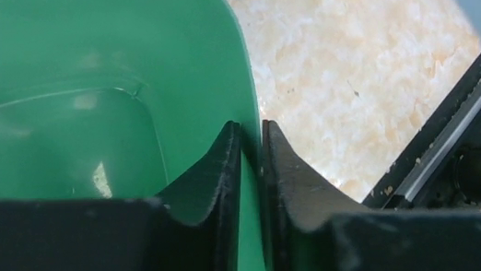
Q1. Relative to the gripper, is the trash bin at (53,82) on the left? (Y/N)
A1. Y

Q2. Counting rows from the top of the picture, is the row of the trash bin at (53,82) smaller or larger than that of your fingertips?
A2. smaller

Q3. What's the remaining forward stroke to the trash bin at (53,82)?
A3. 11.3 cm

